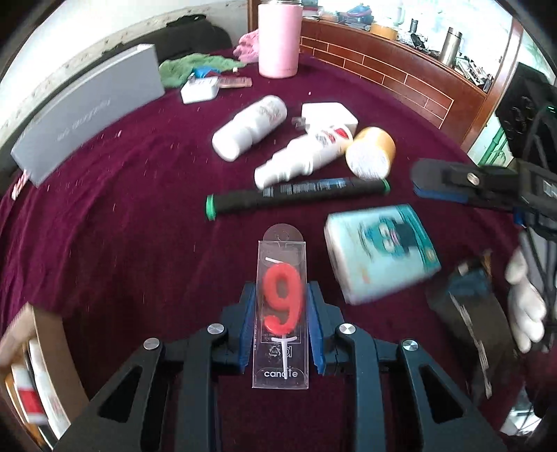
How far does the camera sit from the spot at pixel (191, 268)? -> 12.9 centimeters
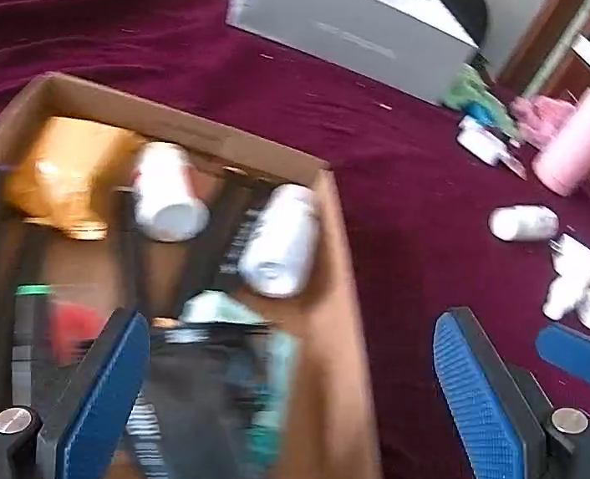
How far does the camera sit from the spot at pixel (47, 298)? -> 19.9 centimeters
